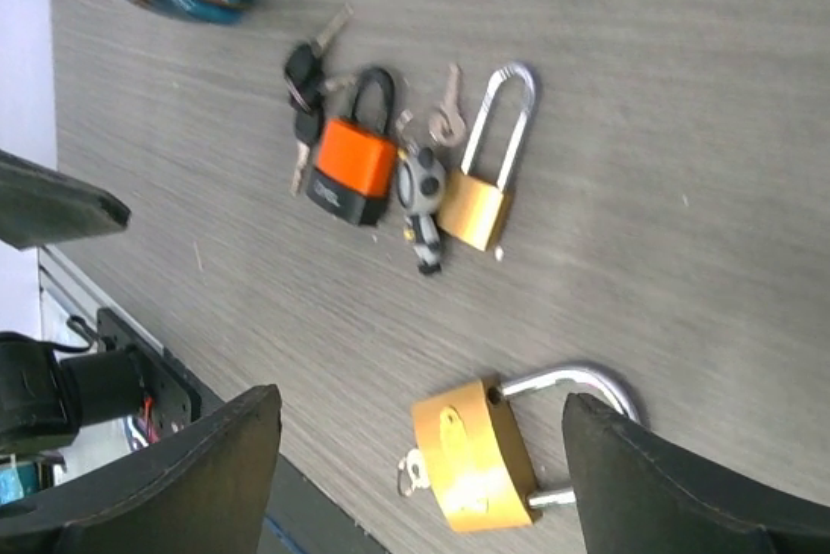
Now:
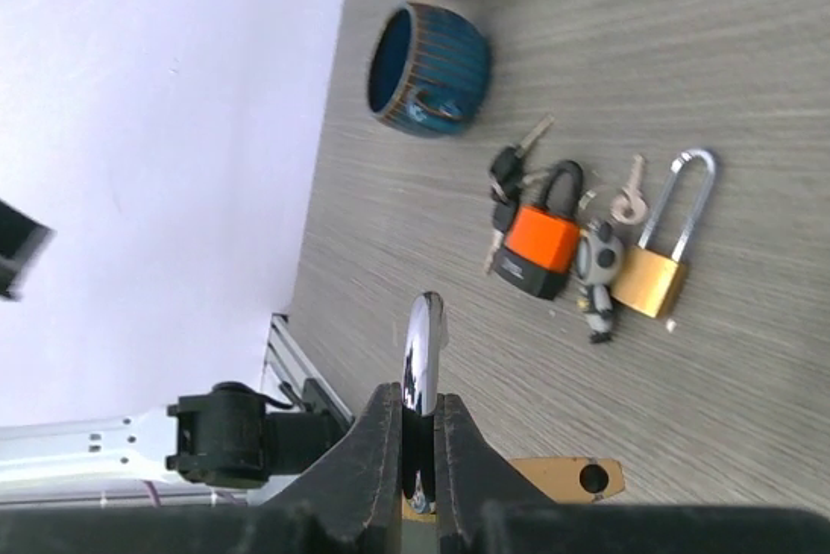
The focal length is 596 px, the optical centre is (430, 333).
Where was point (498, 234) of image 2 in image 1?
[303, 147]
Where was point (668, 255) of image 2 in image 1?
[492, 183]
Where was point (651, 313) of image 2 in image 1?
[480, 245]
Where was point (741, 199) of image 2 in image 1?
[561, 124]
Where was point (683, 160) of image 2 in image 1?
[502, 77]
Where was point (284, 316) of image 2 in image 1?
hidden
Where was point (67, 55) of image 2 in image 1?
out of view
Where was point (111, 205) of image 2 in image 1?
out of view
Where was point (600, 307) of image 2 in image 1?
[427, 238]
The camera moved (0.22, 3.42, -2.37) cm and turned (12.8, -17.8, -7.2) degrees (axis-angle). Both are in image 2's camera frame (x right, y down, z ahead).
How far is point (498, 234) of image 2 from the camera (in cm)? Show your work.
Match in image 1: (303, 147)
Lens distortion: small
Corrected for the turn = (303, 147) rotated by (-12.8, 17.8, 7.2) degrees = (507, 286)
Parallax in y = 286 - 234 = 52 px
Pixels from centre = 286 - 333 = -47 px
Depth = (focal length * move down - pixels from centre * move ahead) / parallax = (596 * 3.42 - (-47) * (-2.37)) / 52 = (2038.32 - 111.39) / 52 = 1926.93 / 52 = 37.1 cm
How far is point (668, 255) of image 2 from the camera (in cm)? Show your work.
Match in image 1: (492, 183)
Lens distortion: small
Corrected for the turn = (492, 183) rotated by (-12.8, 17.8, 7.2) degrees = (699, 334)
Parallax in y = 334 - 255 = 79 px
Pixels from centre = 334 - 333 = 1 px
Depth = (focal length * move down - pixels from centre * move ahead) / parallax = (596 * 3.42 - 1 * (-2.37)) / 79 = (2038.32 - (-2.37)) / 79 = 2040.69 / 79 = 25.8 cm
